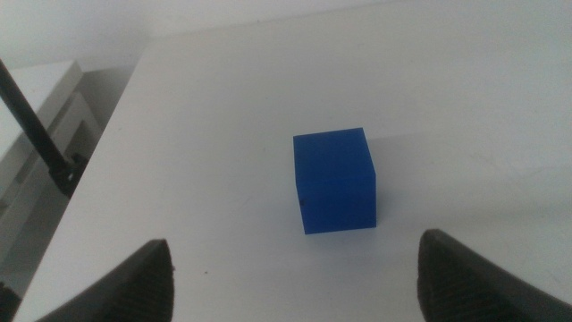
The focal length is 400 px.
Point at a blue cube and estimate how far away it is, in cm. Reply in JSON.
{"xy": [332, 182], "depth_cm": 23.4}
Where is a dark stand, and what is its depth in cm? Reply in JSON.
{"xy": [40, 134], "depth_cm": 42.7}
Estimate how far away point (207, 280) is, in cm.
25.3
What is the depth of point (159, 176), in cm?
33.8
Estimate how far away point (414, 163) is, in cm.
30.7
